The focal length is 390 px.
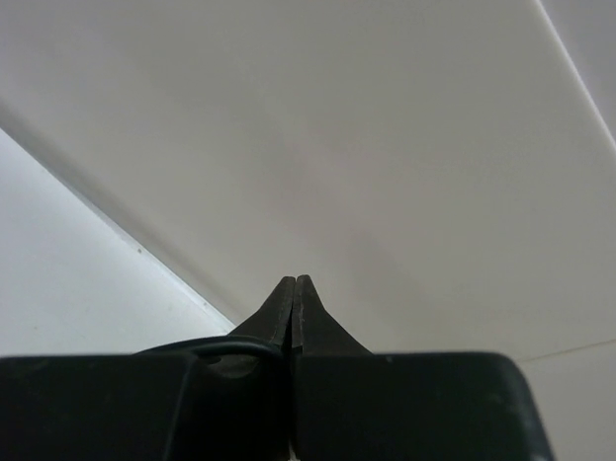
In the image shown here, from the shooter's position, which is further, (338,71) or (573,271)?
(573,271)

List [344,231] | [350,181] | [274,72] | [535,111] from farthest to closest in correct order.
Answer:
[344,231] → [350,181] → [274,72] → [535,111]

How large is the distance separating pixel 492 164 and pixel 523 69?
3.61 inches

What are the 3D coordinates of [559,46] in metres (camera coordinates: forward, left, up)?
(0.316, -0.206, 0.151)

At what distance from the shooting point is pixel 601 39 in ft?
1.020

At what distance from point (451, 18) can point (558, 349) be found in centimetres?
45.5

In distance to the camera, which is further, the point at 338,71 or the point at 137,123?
the point at 137,123

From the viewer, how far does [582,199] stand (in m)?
0.387

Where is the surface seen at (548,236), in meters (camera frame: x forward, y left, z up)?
(0.424, -0.264, -0.007)

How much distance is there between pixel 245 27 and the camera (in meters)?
0.367

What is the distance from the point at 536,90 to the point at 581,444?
0.400m

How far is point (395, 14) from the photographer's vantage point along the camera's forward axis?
0.330 metres

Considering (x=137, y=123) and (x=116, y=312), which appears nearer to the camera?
(x=137, y=123)

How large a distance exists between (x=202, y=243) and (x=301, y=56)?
307 mm

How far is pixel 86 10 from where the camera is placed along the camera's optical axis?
39.5 cm

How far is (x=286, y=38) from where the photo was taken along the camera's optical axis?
0.365m

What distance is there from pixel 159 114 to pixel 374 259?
0.313 metres

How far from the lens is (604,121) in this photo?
34.1 centimetres

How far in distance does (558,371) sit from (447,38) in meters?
0.451

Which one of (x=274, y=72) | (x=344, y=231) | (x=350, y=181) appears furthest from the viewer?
(x=344, y=231)

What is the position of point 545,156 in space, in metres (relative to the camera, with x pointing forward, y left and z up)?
(0.370, -0.227, 0.071)

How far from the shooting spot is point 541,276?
0.458 meters

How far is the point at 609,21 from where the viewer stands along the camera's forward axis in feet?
0.995
